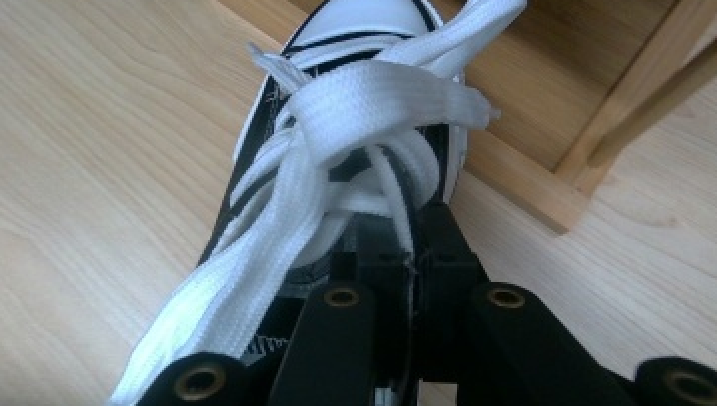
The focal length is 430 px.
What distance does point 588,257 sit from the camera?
0.207 m

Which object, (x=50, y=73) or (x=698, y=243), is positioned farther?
(x=50, y=73)

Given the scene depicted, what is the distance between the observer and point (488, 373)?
2.55 inches

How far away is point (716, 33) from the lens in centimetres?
23.6

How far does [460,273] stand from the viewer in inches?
3.13

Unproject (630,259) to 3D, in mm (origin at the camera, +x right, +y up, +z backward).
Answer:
(129, -27, -206)

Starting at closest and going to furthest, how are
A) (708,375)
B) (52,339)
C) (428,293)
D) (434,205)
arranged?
(708,375), (428,293), (434,205), (52,339)

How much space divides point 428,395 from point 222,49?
0.700 feet

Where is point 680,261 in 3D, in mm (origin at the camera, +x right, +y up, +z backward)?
(152, -28, -204)

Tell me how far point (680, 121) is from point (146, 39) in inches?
11.73

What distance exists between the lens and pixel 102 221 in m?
0.221

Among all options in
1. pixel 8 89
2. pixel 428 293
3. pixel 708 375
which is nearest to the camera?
pixel 708 375

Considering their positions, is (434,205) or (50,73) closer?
(434,205)

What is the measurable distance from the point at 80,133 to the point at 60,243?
2.45 inches

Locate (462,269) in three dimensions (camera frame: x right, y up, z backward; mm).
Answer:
(19, -12, -80)

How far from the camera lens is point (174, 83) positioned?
0.802ft

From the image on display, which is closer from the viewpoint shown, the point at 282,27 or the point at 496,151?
the point at 496,151

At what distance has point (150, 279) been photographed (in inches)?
8.31

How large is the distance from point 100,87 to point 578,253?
0.271 meters

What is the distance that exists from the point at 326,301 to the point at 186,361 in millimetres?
24

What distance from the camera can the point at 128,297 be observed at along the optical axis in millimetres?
209

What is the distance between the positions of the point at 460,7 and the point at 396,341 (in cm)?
22.0

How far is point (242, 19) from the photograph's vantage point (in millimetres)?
255
